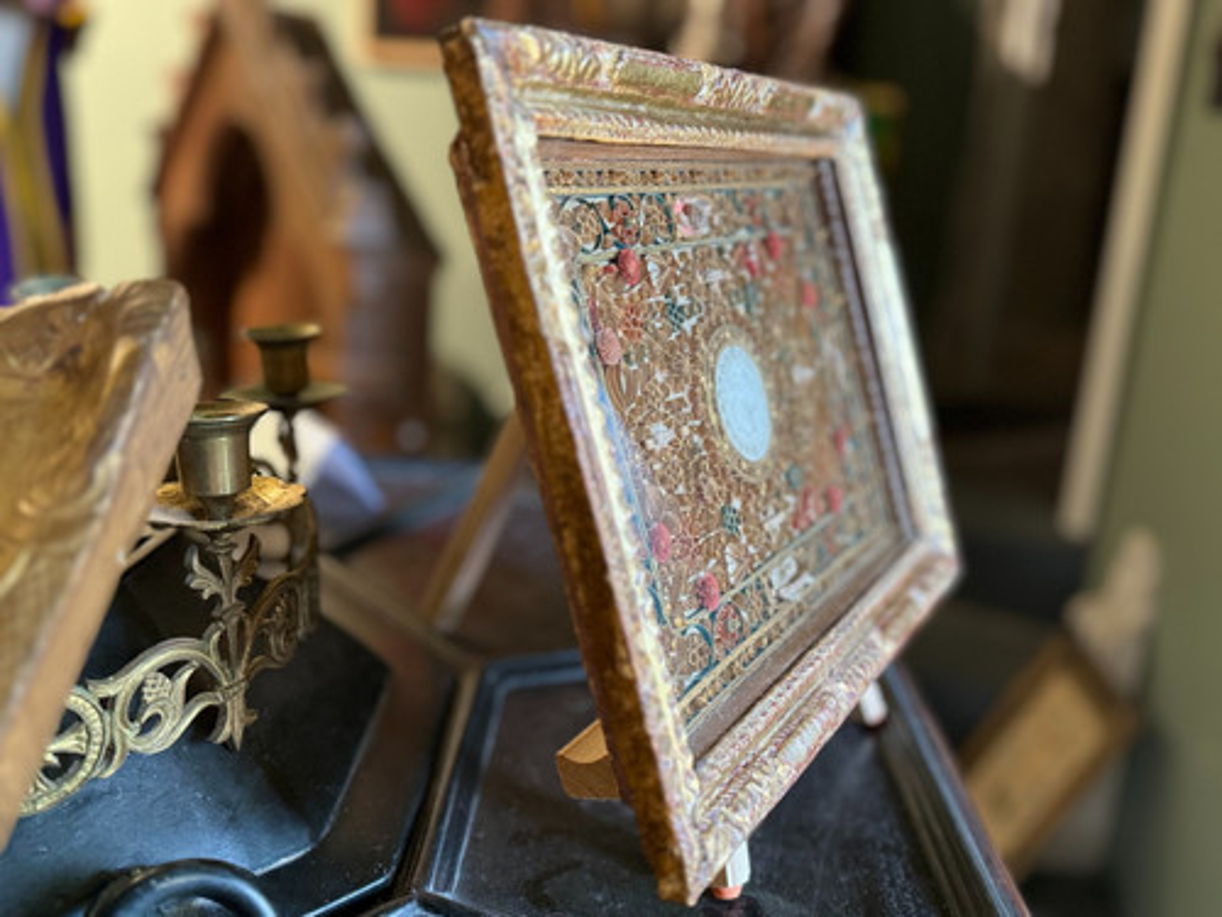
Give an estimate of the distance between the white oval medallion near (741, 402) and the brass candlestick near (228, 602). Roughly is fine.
Around 0.20 m
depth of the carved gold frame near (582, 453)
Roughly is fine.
Around 0.45 m
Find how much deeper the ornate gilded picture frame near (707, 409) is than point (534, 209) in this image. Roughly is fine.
Around 0.10 m
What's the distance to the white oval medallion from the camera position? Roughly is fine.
Around 0.57 m
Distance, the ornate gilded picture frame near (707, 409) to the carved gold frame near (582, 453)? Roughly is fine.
Around 0.11 m
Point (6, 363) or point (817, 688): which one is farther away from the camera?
Point (817, 688)
